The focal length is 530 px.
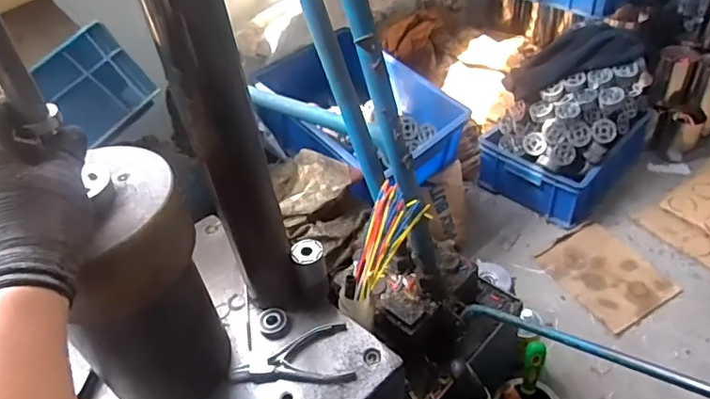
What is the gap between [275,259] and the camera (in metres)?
0.616

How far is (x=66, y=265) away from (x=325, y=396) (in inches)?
12.38

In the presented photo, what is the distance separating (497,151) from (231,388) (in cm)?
96.2

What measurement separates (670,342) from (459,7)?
1202 millimetres

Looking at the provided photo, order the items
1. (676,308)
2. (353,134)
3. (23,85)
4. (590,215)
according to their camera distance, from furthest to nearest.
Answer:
(590,215) > (676,308) > (353,134) > (23,85)

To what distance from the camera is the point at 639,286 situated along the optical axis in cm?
115.1

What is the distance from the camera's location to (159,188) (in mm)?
446

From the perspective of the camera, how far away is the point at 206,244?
74.3 centimetres

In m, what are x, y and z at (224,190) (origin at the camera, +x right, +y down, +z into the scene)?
(-0.131, -0.009, 0.537)

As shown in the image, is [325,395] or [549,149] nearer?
[325,395]

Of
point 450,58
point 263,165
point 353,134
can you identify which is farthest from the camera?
point 450,58

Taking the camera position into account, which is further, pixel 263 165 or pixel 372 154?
pixel 372 154

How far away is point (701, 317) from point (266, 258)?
38.19 inches

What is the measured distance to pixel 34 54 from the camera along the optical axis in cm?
69.3

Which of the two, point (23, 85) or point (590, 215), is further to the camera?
point (590, 215)

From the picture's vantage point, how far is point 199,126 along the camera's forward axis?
47.9cm

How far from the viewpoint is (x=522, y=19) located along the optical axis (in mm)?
1650

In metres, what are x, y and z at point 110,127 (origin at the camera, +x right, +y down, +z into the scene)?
(-0.324, -0.095, 0.716)

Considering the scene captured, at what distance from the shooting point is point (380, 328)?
76.9 centimetres

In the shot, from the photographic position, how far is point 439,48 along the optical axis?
1.619 meters

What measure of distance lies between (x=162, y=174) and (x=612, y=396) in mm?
904

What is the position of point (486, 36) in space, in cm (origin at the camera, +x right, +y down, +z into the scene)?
(39.6, -49.0, 160.5)

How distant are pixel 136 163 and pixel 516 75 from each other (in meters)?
1.022
